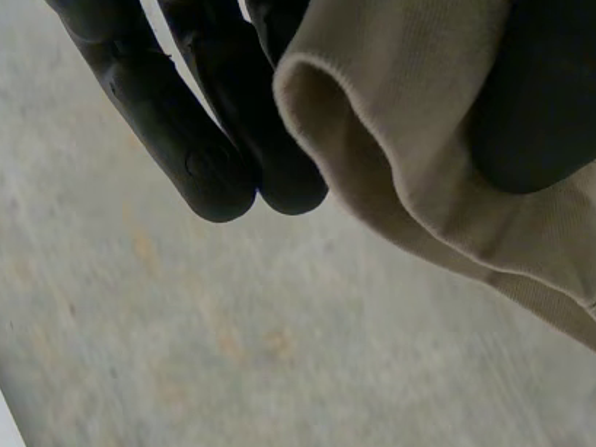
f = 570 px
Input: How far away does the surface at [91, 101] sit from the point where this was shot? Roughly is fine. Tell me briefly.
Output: Close to 76 centimeters.
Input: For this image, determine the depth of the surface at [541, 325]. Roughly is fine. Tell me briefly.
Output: Roughly 73 centimeters from the viewpoint.
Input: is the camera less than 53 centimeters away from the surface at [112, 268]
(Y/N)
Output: N
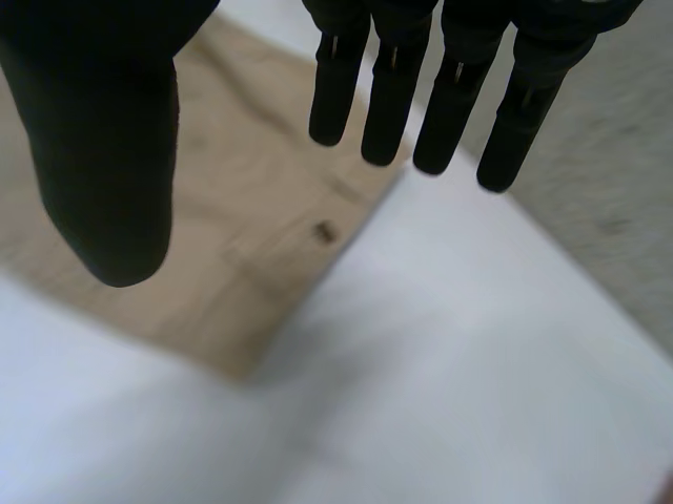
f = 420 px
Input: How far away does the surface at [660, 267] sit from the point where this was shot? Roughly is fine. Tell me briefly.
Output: Close to 52 centimeters.
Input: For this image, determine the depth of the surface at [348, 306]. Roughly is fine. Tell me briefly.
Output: Roughly 32 centimeters from the viewpoint.
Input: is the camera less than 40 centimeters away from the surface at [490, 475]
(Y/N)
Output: Y
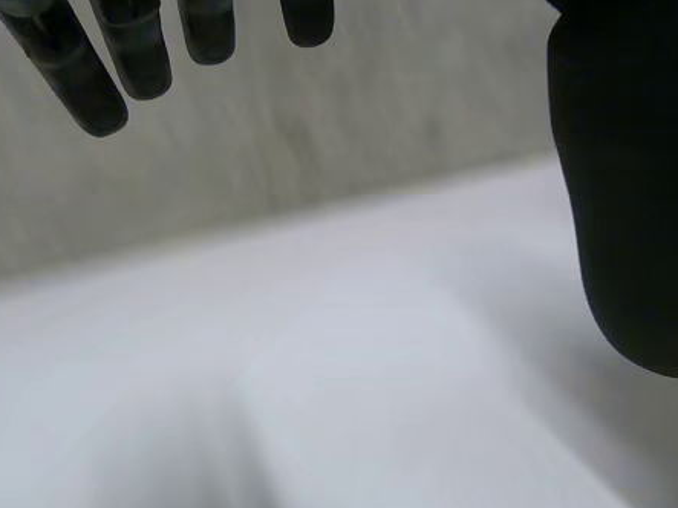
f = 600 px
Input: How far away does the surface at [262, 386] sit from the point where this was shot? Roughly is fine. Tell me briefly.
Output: Close to 46 centimeters.
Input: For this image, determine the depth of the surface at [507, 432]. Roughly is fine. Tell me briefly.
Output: Roughly 38 centimeters from the viewpoint.
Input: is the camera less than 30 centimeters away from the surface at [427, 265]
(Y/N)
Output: N
